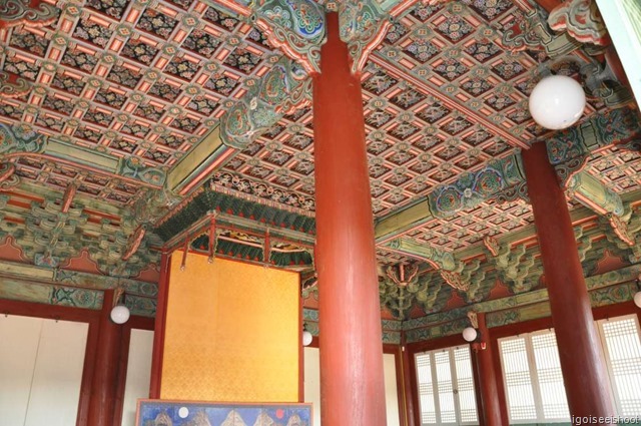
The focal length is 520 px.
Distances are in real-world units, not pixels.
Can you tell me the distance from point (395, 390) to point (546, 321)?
3.04 m

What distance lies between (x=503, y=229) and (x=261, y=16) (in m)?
5.50

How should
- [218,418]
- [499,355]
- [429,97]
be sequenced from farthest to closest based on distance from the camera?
[499,355] → [218,418] → [429,97]

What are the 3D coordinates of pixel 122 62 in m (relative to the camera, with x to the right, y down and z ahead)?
(-1.55, -1.18, 4.09)

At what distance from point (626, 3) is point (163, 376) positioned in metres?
5.49

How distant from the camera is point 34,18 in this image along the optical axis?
3.40 metres

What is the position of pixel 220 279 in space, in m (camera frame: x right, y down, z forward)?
(-1.21, 0.80, 6.30)

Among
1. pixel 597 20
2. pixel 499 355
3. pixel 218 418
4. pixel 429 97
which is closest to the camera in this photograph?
pixel 597 20

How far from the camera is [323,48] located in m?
3.40

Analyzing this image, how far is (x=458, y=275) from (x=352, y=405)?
255 inches

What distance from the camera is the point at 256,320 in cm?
640

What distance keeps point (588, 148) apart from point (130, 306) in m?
5.73

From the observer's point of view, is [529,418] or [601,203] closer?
[601,203]

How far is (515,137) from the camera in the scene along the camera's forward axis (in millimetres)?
5051

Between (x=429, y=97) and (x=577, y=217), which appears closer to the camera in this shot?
(x=429, y=97)

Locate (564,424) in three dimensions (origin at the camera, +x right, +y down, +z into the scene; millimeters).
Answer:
(3508, 3040, 7488)

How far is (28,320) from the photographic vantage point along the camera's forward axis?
6.31m

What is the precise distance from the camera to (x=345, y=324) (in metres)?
2.58

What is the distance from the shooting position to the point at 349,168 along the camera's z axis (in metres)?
2.93

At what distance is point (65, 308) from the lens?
6.55m

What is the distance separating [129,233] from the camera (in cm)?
659

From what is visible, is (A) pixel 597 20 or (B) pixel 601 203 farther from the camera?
(B) pixel 601 203

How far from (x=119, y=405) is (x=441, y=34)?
563 centimetres
